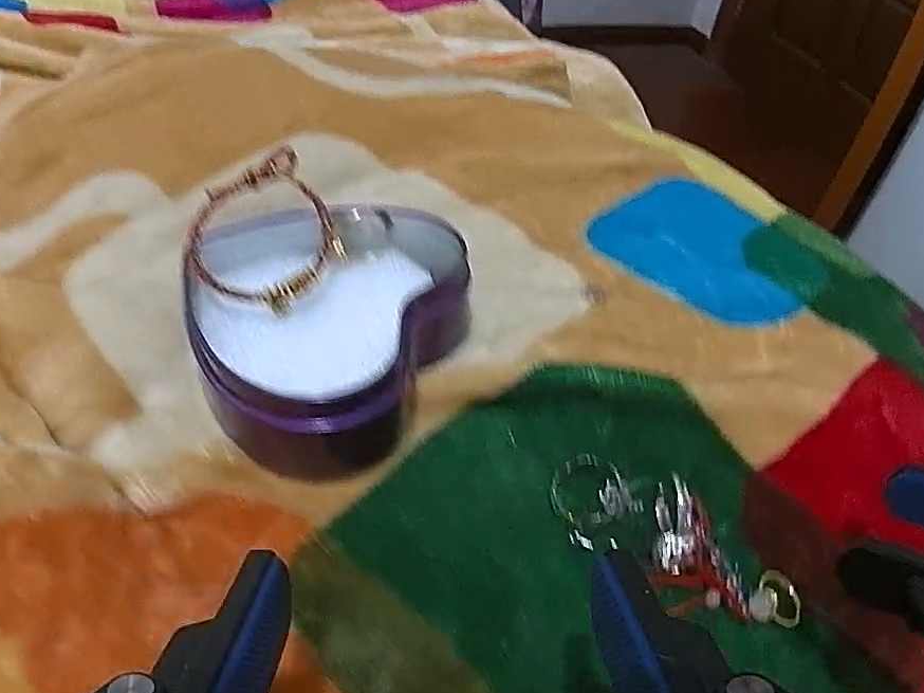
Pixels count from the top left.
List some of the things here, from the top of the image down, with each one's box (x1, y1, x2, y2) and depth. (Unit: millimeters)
copper wire bracelet: [185, 145, 346, 314]; 239 mm
purple heart-shaped box: [183, 205, 472, 479]; 183 mm
gold ring: [757, 569, 802, 628]; 172 mm

